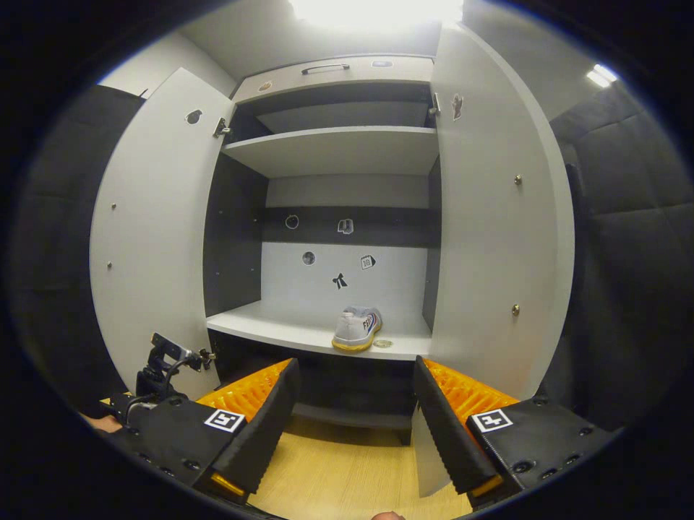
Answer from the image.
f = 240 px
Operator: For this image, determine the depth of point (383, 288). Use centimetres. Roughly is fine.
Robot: 63
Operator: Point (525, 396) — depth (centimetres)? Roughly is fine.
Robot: 8
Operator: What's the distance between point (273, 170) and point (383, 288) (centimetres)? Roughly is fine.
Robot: 50
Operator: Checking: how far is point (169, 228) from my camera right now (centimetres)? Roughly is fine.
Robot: 32
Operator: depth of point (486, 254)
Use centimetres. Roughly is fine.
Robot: 18
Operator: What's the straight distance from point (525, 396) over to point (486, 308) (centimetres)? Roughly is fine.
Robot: 10
